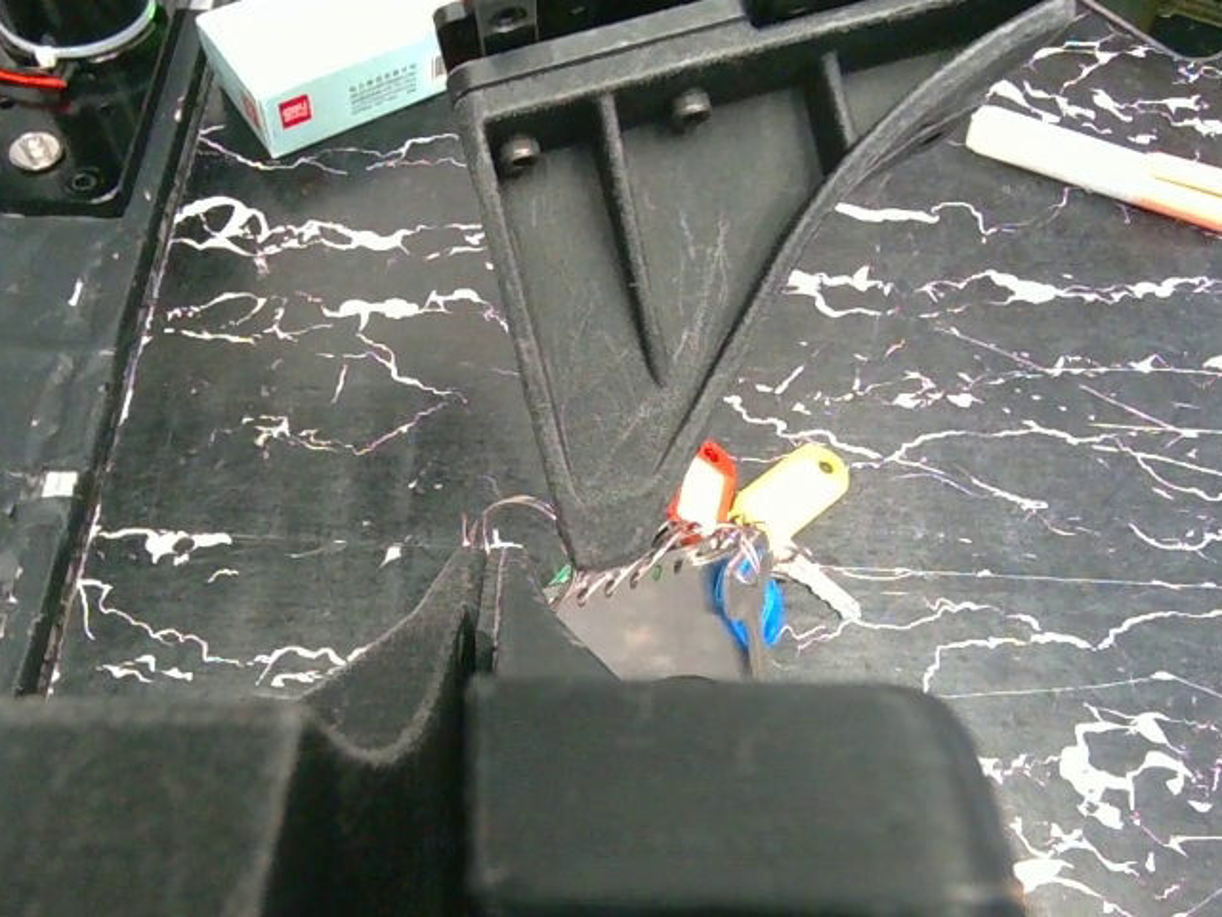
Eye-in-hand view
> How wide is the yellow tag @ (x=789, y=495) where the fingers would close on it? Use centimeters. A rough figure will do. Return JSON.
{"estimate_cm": 2}
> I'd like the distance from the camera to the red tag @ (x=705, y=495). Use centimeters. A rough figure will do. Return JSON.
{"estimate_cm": 28}
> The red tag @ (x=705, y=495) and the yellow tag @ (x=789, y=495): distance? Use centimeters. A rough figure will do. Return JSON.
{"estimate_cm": 3}
